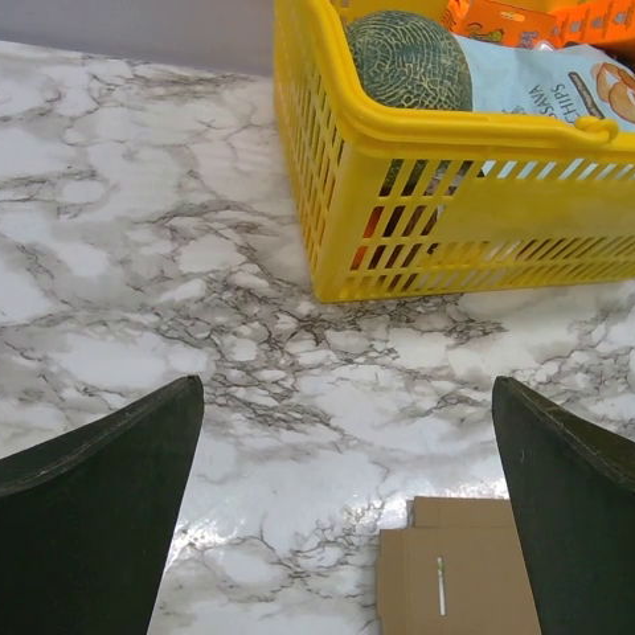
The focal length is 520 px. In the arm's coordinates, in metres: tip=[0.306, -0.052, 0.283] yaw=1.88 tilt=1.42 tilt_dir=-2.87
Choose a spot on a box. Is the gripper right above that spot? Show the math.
Box: at (450, 572)
Where the gripper would land: (257, 535)
Gap right in the image ≈ 0.147 m
Gap up in the image ≈ -0.021 m
Image right, in the arm's axes = (cos(yaw), sin(yaw)) = (cos(1.88), sin(1.88)) = (-0.304, 0.953)
Image up, in the arm's axes = (-sin(yaw), cos(yaw)) = (-0.953, -0.304)
Move = gap right × image right + gap up × image up = 0.147 × (-0.304, 0.953) + (-0.021) × (-0.953, -0.304) = (-0.025, 0.146) m
Target = tip + move = (0.306, -0.052) + (-0.025, 0.146) = (0.281, 0.094) m
Distance to move = √((-0.025)² + 0.146²) = 0.148 m
Lined up (within 0.02 m)? 0.148 ≥ 0.02, so no
